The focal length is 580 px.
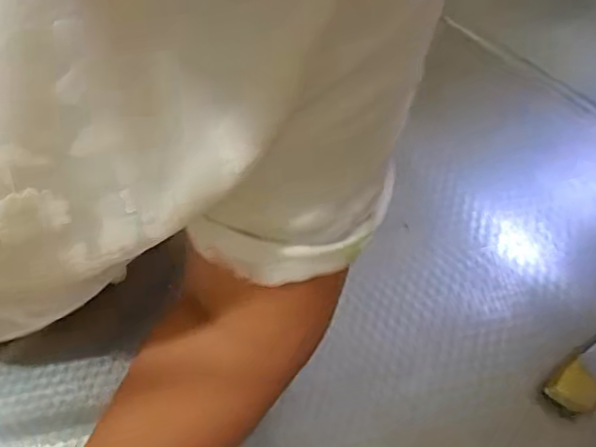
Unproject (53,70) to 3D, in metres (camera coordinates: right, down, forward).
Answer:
(-0.060, -0.038, 0.135)

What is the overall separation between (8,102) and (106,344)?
415 mm

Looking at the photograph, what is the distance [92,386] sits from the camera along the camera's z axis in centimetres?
43.9

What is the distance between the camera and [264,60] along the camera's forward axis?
0.159 meters

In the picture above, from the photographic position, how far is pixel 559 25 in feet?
3.270

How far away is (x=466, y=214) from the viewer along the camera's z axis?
730 millimetres

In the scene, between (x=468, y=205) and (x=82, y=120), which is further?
(x=468, y=205)

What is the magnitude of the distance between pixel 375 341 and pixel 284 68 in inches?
19.68

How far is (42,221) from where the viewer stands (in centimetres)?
16.6

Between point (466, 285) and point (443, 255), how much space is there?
0.218 feet

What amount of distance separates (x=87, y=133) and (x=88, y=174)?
0.014 metres

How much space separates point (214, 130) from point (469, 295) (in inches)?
22.77

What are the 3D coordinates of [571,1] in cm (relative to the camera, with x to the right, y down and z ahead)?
(40.6, -33.8, 98.4)

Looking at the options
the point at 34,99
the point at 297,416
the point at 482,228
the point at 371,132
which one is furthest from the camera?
the point at 482,228

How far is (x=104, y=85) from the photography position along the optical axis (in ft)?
0.477

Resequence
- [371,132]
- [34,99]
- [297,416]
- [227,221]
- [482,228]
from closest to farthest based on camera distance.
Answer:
[34,99] → [371,132] → [227,221] → [297,416] → [482,228]

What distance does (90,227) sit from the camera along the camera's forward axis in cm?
17.3

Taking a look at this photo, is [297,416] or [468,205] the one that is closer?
[297,416]

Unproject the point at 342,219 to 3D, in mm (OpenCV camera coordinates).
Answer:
(16, -1, 235)

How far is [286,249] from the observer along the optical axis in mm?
236

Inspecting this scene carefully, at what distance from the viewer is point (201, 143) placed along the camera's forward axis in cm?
17.5

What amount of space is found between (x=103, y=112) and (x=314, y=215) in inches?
3.95

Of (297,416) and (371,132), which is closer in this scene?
(371,132)
